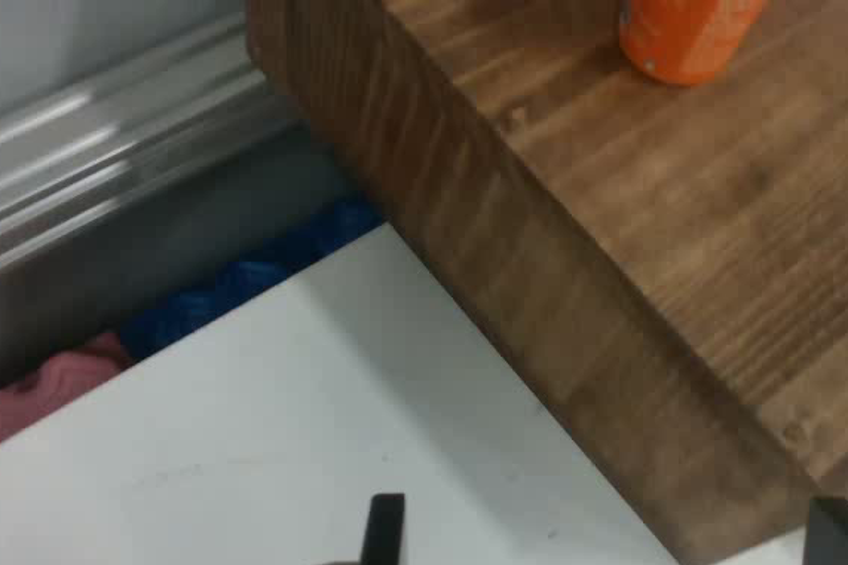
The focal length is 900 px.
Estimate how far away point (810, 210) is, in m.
0.380
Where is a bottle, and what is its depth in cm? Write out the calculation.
Pixel: (679, 40)
Edges: (621, 43), (740, 43)
Apparent size = 740 - 621 = 119 px
Real size ≈ 5.0 cm
Depth = focal length · real size / apparent size = 900 · 5.0 / 119 = 37.8 cm
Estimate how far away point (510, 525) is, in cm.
46.1
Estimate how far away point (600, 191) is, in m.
0.372
